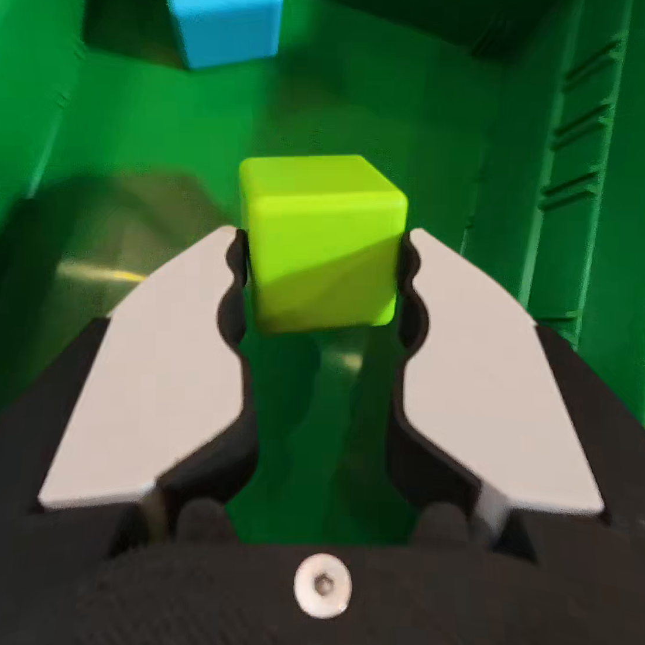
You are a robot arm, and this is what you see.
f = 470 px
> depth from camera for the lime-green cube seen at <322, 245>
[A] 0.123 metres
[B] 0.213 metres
[A] 0.123 metres
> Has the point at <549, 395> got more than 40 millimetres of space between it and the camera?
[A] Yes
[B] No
[A] Yes
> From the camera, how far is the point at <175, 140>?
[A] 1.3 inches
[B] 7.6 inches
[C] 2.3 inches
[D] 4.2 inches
[B] 7.6 inches
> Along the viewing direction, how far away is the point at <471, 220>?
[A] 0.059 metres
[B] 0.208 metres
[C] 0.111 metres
[B] 0.208 metres
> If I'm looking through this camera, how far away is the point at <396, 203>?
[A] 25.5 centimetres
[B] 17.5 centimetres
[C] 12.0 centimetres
[C] 12.0 centimetres
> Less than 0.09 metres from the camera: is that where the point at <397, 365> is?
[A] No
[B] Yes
[A] No
